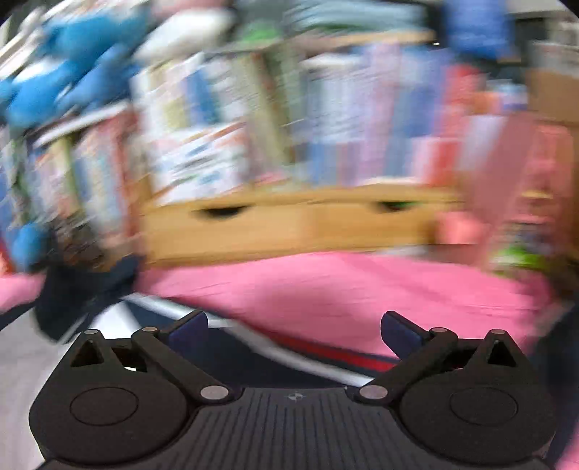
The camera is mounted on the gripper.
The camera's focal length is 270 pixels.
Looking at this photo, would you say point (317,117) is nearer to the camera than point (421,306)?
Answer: No.
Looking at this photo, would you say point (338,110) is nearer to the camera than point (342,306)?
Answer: No.
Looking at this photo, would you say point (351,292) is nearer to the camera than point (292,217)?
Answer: Yes.
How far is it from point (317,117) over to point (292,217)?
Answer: 13.4 cm.
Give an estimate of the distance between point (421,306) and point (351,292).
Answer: 7.5 cm.
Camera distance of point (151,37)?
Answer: 26.6 cm.
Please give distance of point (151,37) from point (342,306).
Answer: 44.5 cm.
